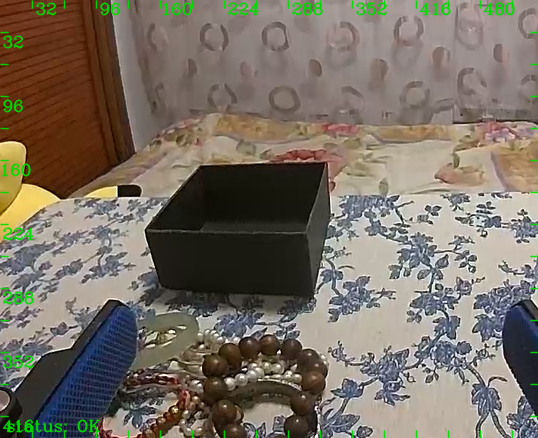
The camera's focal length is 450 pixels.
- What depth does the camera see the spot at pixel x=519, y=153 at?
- 1162 mm
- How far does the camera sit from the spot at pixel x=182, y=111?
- 2416 mm
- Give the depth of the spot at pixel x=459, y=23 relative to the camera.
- 1856 mm
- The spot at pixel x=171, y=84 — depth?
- 2352 mm
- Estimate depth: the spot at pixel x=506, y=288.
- 304 mm
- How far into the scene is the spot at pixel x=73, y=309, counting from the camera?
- 357 mm
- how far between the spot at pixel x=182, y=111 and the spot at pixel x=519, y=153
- 1785 mm
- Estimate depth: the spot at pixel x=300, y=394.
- 233 mm
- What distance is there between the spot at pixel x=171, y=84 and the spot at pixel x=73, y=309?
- 2181 mm
